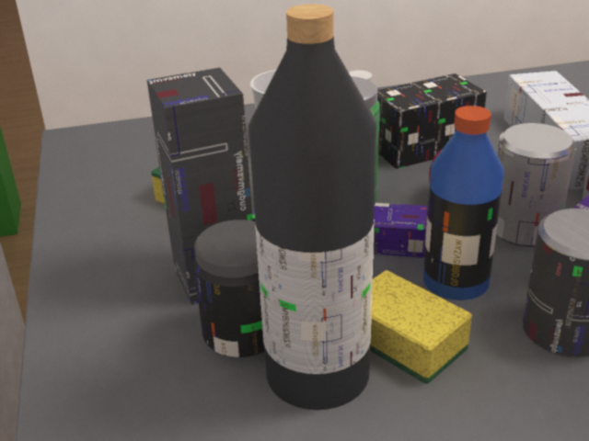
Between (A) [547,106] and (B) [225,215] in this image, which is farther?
(A) [547,106]

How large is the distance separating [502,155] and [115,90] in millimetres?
667

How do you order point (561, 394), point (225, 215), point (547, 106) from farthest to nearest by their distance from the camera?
point (547, 106), point (225, 215), point (561, 394)

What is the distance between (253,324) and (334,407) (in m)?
0.096

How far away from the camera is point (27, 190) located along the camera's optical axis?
2168mm

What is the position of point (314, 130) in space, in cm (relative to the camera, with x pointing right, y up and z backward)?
(1.3, 5.7, -48.6)

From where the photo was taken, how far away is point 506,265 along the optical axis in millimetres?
768

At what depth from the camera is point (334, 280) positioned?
0.545m

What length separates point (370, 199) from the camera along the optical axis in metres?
0.535

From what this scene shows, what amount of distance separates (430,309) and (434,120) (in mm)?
345

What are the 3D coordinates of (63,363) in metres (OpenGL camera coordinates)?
(-0.203, -0.126, -0.669)

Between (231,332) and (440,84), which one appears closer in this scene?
(231,332)

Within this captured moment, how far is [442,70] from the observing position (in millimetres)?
1314

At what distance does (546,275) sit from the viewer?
0.625m

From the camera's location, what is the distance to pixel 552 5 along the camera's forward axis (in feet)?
4.259

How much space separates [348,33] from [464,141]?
631 millimetres

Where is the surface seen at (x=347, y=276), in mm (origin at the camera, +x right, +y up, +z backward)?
(38, -40, -548)

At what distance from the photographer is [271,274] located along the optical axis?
558 mm

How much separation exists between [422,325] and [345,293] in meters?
0.110

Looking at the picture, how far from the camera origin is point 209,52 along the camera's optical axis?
1200mm

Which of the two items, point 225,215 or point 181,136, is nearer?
point 181,136

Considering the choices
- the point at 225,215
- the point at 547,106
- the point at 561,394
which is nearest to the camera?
the point at 561,394

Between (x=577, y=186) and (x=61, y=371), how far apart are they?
1.970ft
